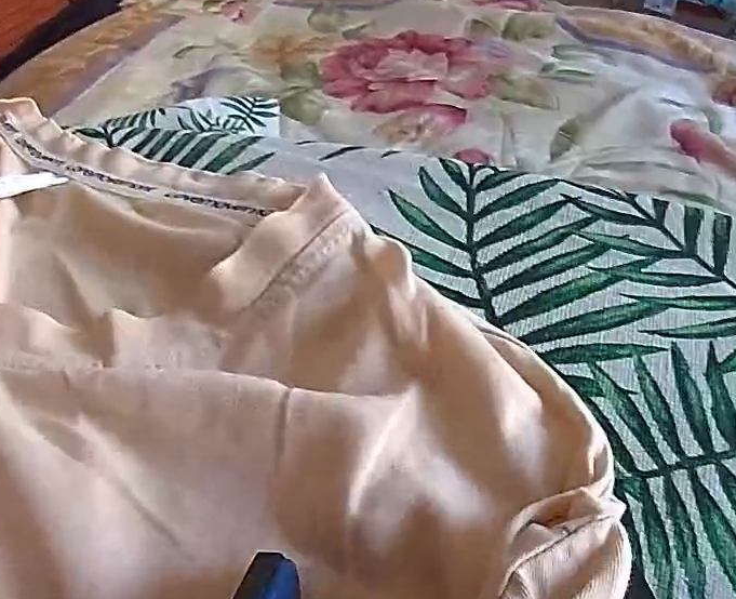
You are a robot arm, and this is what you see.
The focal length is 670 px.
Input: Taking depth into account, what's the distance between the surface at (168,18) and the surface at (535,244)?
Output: approximately 107.0 cm
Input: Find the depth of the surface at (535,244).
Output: approximately 21.1 cm
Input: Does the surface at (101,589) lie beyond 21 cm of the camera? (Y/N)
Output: N
